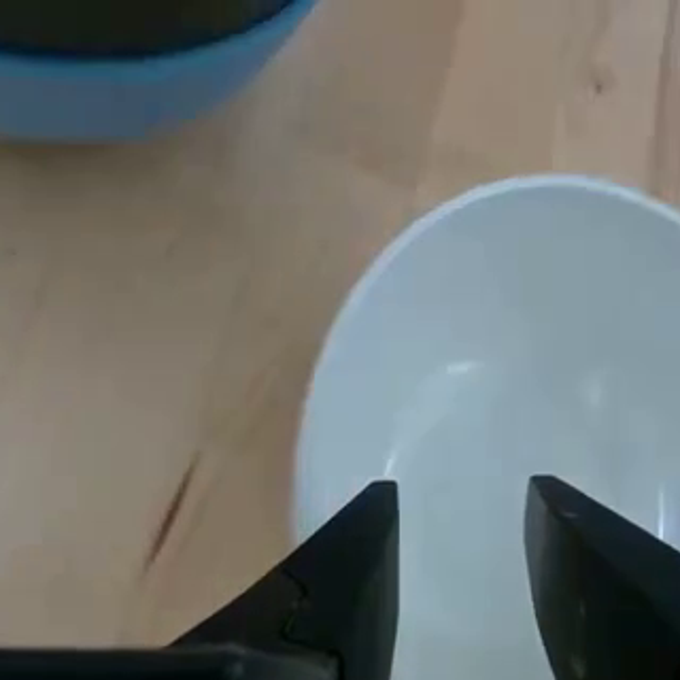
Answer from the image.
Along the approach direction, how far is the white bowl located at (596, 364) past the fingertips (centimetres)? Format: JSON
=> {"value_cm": 10.5}
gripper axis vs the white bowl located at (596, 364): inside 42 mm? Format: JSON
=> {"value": false}
